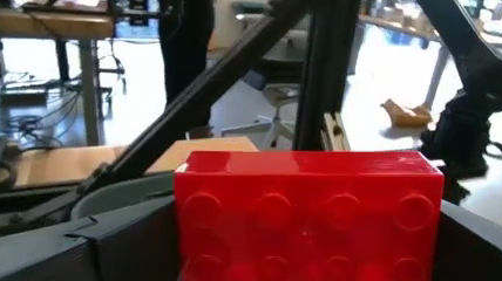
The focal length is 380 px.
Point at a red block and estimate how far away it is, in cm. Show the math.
Location: (302, 220)
Edge pixels: (178, 220), (438, 220)
Apparent size = 438 - 178 = 260 px
True size ≈ 6.3 cm
Distance from the camera = focal length * true size / apparent size = 380 * 6.3 / 260 = 9.2 cm
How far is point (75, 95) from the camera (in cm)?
239.8
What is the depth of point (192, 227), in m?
0.094
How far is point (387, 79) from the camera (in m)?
3.854
